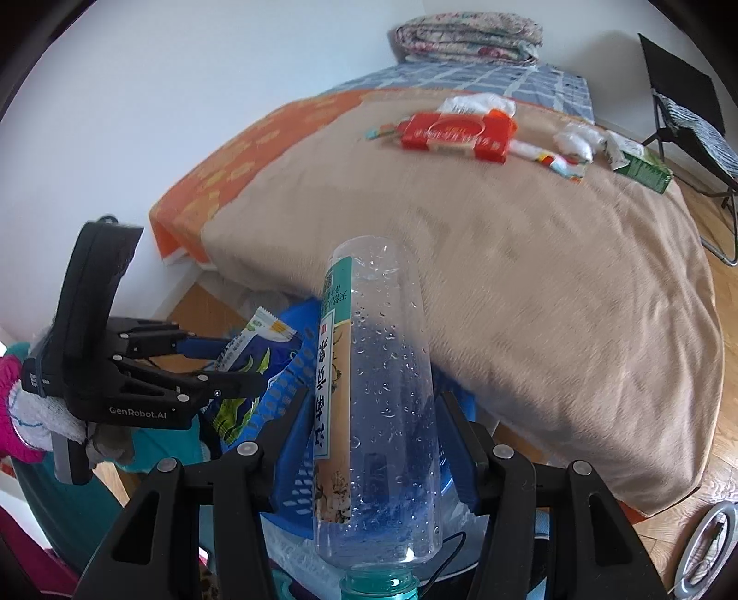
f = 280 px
- Need depth of pixel 456,149 from the camera.
[A] 20.9 in [B] 11.5 in [C] 37.9 in [D] 6.3 in
- [B]
- What depth would a depth sensor at the camera report for pixel 209,479?
[A] 1.2 in [B] 2.4 in [C] 10.4 in [D] 5.0 in
- [B]
- What's the distance between pixel 203,188 and pixel 405,361?
[A] 25.1 in [B] 11.5 in [C] 54.8 in
- [A]
